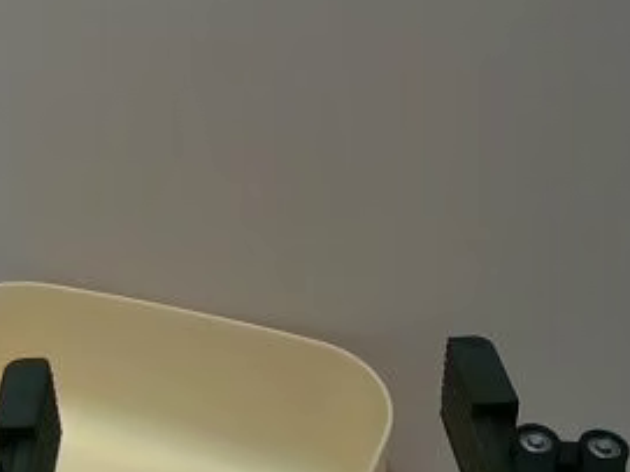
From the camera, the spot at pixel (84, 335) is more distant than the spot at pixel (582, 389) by 7.7 centimetres.
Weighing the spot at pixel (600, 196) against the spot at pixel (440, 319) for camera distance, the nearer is the spot at pixel (600, 196).
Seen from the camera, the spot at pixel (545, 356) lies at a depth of 38.3 centimetres.
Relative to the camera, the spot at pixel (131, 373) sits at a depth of 46.1 centimetres.
